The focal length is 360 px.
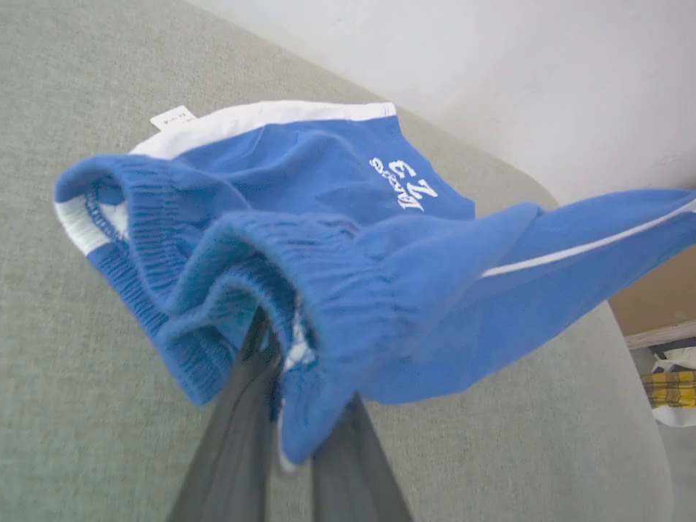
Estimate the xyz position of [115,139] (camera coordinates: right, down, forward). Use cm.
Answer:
(-11.7, -6.1, 16.4)

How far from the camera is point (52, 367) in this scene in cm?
11.5

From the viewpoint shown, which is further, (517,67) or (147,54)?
(517,67)

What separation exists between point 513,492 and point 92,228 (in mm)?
291

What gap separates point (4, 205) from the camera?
0.123m

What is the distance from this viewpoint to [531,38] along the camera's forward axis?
0.497 metres

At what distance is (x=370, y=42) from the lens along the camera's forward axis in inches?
18.49

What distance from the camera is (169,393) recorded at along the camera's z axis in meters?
0.137

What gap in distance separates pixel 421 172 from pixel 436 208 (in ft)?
0.139

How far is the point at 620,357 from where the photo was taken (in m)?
0.444

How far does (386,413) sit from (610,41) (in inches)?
23.98

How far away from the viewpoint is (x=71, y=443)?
0.113 meters

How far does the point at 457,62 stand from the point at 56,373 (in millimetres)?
579

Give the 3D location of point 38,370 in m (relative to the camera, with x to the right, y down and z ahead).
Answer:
(-0.110, 0.040, 0.112)

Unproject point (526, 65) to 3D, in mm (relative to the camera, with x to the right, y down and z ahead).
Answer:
(259, -285, 537)

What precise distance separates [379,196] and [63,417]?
20.3 cm

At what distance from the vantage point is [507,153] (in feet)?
2.354

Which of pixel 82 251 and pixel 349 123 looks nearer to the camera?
pixel 82 251

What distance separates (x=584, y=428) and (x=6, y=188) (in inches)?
17.15

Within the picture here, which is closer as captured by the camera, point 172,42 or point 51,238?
point 51,238

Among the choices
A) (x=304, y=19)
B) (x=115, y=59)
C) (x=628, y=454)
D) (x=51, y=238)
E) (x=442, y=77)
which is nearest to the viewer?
(x=51, y=238)

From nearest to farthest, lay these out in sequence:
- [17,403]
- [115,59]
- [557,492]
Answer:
[17,403]
[115,59]
[557,492]

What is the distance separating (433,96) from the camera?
568 millimetres
